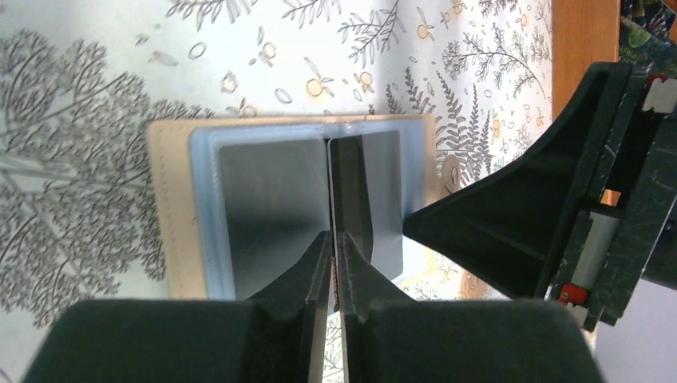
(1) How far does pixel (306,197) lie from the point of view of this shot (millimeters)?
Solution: ~156 millimeters
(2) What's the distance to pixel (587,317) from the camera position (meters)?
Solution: ~0.125 meters
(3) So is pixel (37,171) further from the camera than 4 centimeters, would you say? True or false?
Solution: true
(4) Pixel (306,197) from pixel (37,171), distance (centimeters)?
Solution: ~9.4 centimeters
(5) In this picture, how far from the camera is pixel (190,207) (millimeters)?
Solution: ~130 millimeters
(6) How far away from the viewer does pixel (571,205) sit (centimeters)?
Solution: ~12.8 centimeters
